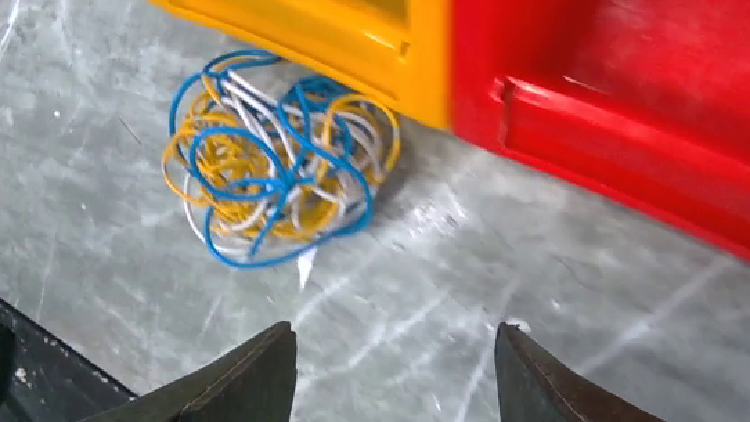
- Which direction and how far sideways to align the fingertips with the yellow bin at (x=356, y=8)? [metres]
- Probably 0.011 m to the left.
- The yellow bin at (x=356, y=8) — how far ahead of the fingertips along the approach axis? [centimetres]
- 6.8 cm along the approach axis.
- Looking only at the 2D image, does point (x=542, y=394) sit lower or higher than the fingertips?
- In the 2D image, point (x=542, y=394) appears lower than the fingertips.
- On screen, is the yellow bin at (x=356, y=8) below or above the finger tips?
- In the photo, the yellow bin at (x=356, y=8) is above the finger tips.
